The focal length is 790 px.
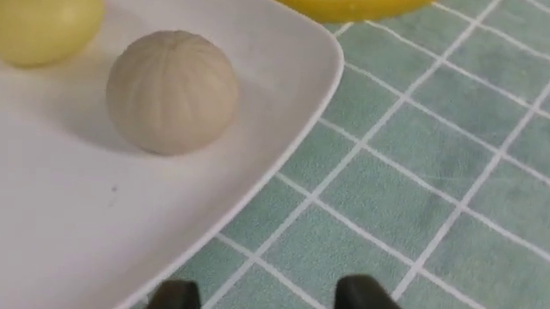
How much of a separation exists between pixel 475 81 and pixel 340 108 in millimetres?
74

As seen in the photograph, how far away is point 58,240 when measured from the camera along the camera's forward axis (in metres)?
0.282

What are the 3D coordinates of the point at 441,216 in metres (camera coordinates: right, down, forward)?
(0.067, 0.025, 0.324)

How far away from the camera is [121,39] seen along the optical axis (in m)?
0.359

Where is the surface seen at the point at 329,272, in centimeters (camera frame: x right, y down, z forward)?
(2.0, 4.4, 29.7)

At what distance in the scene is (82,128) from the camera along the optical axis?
320mm

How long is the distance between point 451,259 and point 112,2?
0.642 feet

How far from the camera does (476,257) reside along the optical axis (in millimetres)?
313

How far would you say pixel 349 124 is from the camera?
0.350 m

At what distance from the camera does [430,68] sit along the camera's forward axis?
0.386 metres

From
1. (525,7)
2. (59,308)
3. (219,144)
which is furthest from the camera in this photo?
(525,7)

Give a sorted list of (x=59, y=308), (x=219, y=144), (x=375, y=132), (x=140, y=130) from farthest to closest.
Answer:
(x=375, y=132), (x=219, y=144), (x=140, y=130), (x=59, y=308)

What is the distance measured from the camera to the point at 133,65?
297 mm

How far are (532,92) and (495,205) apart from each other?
79 mm

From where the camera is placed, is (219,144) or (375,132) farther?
(375,132)

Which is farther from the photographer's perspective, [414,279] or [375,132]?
[375,132]

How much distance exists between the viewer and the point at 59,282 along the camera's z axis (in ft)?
0.888

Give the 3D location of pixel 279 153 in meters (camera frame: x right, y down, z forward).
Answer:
(0.002, -0.001, 0.306)

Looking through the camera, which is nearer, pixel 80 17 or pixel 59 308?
pixel 59 308

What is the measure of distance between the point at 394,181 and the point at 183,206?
0.300 feet

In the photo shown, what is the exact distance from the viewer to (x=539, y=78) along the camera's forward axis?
0.393m

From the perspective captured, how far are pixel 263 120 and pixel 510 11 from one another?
173 mm

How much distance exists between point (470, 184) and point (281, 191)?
0.082 meters
